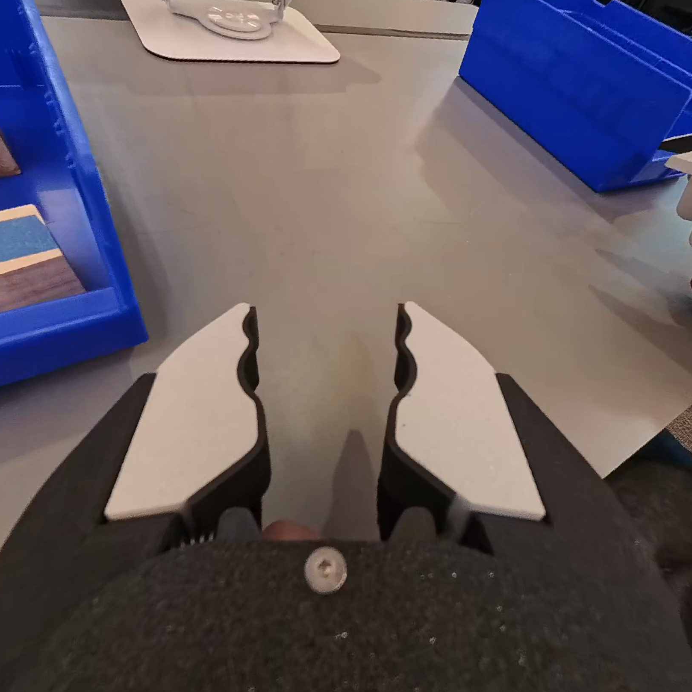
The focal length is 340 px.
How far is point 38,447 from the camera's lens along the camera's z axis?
144 millimetres

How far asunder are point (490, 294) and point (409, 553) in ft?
0.781

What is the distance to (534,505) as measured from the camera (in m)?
0.064

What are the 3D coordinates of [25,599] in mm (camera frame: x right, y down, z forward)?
(-46, 36, 49)

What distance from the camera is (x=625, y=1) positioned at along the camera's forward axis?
256.7 centimetres

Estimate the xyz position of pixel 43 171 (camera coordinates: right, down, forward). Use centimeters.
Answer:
(-20.2, -11.8, 21.5)

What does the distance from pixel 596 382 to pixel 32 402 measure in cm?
32.0

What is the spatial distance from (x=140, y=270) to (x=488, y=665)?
225 millimetres

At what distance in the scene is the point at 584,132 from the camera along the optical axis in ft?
1.194

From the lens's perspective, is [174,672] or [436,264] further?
[436,264]

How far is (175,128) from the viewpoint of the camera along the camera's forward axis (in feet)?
0.899

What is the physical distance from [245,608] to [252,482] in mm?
27

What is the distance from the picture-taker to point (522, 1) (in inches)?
14.45

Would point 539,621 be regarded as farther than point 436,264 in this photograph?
No

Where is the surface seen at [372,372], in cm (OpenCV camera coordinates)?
(1.5, 1.4, 20.2)

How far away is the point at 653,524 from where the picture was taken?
25.4 centimetres

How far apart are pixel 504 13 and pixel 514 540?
55.2cm

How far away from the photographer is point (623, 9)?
45.2 centimetres

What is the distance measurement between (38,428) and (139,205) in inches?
5.99

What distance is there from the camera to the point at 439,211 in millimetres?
297

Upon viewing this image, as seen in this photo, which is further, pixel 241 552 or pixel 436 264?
pixel 436 264
